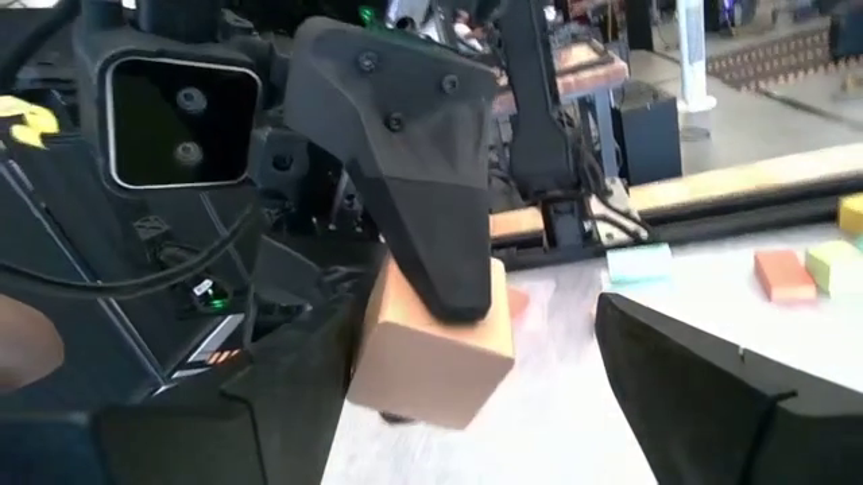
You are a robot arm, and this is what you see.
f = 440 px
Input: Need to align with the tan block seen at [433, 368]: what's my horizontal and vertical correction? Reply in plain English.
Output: Needs 10 mm left and 1 mm down to point at the tan block seen at [433, 368].
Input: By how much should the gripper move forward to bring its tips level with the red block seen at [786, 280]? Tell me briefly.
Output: That'd be 247 mm.
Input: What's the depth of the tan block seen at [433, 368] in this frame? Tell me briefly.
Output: Roughly 91 mm.
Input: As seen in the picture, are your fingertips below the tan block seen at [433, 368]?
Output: No.
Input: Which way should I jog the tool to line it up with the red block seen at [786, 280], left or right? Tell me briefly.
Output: My answer: right.
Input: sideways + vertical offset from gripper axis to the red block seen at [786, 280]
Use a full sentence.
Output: It's 300 mm right and 110 mm down in the gripper's frame.
